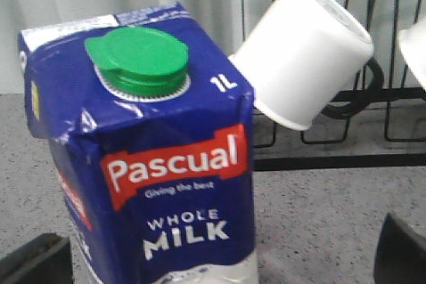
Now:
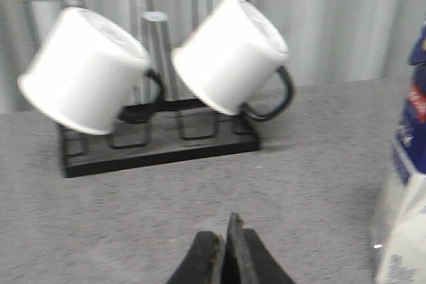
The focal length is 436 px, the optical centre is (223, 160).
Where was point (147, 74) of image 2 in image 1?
[368, 60]
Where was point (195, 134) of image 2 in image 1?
[399, 134]
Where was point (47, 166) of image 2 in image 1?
hidden
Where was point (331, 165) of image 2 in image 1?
out of view
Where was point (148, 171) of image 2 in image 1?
[343, 175]
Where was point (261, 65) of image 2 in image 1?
out of view
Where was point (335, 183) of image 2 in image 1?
out of view
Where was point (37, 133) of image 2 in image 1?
hidden
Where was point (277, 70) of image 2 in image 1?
out of view
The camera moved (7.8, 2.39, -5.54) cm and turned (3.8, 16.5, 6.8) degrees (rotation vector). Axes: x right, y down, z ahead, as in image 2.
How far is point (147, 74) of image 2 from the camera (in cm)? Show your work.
Match in image 1: (368, 60)
Lens distortion: small
With the camera's turn undone = (368, 60) rotated by (-3.8, -16.5, -6.8) degrees = (226, 86)
Disparity in x = 226 - 147 = 79 px
Pixels from centre = 226 - 223 = 3 px
Depth = (focal length * move right - pixels from centre * move ahead) / disparity = (436 * 7.8 - 3 * (-5.54)) / 79 = (3400.8 - (-16.62)) / 79 = 3417.42 / 79 = 43.3 cm
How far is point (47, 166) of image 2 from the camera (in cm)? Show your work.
Match in image 1: hidden, so can't triangulate
Depth: about 49.4 cm
